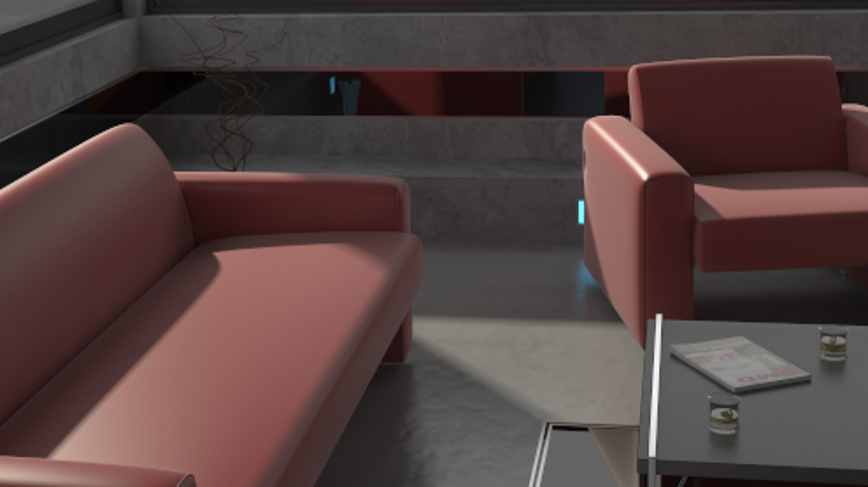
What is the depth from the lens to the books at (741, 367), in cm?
413.9
